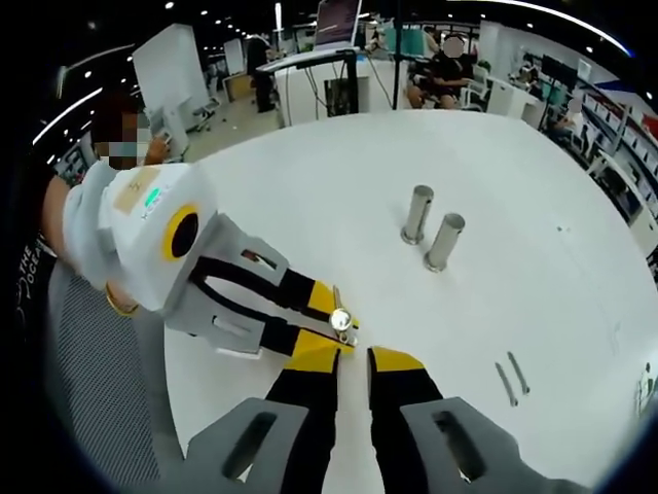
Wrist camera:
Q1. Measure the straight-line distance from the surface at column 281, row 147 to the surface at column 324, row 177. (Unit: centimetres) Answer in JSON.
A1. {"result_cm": 15.2}

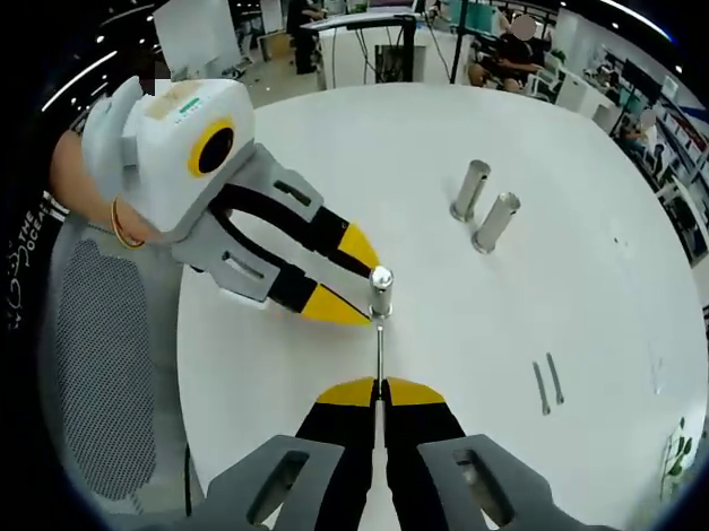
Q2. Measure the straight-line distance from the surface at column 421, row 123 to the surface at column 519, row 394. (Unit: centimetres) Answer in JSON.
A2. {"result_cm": 37.1}

